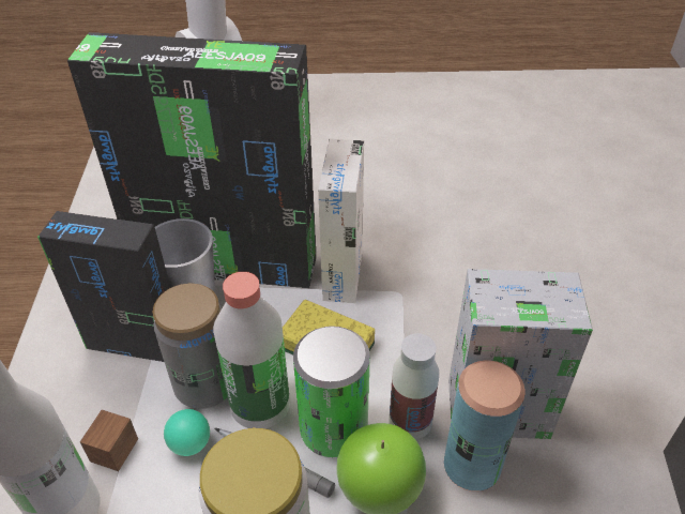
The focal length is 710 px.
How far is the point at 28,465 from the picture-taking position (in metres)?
0.528

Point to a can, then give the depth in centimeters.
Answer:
[483, 424], 56.1 centimeters

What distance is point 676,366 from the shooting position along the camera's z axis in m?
0.739

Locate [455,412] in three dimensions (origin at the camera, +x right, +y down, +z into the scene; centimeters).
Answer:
(9.4, 13.0, 58.8)

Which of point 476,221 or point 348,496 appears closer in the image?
point 348,496

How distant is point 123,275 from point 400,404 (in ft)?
0.927

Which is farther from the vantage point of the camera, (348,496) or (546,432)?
(546,432)

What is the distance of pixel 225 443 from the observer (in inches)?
20.52

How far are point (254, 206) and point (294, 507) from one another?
0.336 metres

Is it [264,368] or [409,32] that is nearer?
[264,368]

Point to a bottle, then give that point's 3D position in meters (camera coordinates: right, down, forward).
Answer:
(252, 354), at (-0.078, 0.084, 0.605)

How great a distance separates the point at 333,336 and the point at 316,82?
0.629 m

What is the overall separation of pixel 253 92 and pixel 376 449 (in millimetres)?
333

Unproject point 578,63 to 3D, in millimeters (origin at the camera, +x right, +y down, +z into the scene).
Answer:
(888, -727, 2656)

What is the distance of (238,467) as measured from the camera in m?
0.508

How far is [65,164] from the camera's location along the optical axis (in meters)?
2.245

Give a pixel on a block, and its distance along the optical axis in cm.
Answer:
(109, 440), 64.1 cm

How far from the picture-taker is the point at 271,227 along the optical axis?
2.488 feet

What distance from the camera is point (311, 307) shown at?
0.765 meters

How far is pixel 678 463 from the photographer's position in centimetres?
63.5

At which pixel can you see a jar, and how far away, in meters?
(191, 344), 0.631 meters
